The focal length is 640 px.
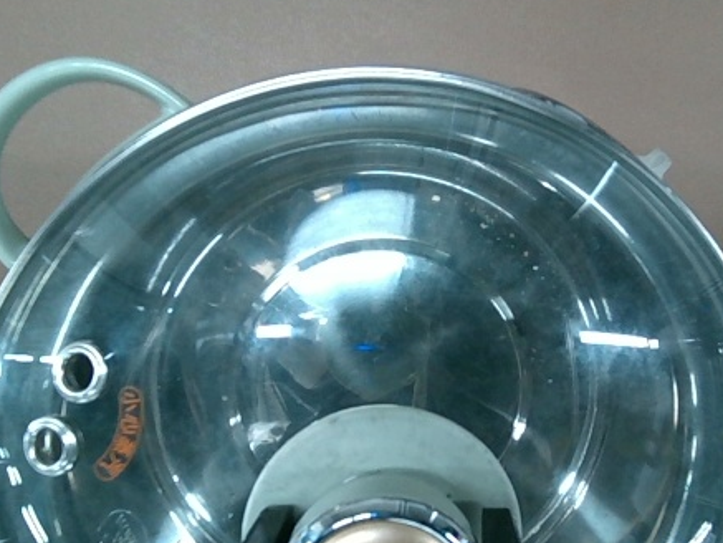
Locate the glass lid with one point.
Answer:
(371,376)

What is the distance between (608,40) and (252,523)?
27.5 cm

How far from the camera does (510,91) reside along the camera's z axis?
0.177 meters

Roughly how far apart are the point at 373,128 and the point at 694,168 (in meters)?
0.210

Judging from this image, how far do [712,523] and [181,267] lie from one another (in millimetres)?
188

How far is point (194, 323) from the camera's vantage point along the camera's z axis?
0.718 feet

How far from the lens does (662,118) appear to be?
312 mm

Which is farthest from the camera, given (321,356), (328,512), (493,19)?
(493,19)

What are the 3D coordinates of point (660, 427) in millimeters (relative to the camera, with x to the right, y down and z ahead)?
(100, 52, 202)

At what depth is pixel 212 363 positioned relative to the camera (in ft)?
0.734

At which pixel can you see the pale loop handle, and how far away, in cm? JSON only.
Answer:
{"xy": [32, 144], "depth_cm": 31.6}

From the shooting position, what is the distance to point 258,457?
0.227m

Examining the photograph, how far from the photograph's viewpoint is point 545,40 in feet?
1.015

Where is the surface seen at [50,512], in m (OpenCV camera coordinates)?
(-0.095, 0.074, 0.202)

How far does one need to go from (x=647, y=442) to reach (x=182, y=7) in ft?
0.895

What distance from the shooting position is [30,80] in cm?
19.1

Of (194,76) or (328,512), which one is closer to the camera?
(328,512)

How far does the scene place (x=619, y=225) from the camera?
0.194 metres

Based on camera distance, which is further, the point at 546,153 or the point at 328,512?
the point at 546,153
